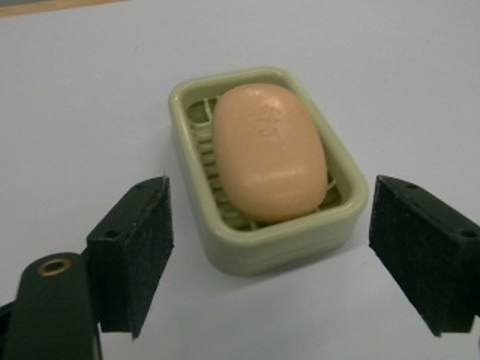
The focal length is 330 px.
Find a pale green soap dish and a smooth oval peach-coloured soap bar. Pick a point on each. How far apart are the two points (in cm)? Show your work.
Pale green soap dish: pixel (249, 246), depth ≈ 14.5 cm
Smooth oval peach-coloured soap bar: pixel (266, 141), depth ≈ 16.4 cm
Gap in the image plane ≈ 5.0 cm
Depth gap = 16.4 − 14.5 = 1.9 cm
Total distance = √(gap in the image plane² + depth gap²) = √(5.0² + 1.9²) = 5.3 cm
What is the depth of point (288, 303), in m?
0.159
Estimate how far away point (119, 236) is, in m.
0.067
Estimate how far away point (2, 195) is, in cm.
19.2
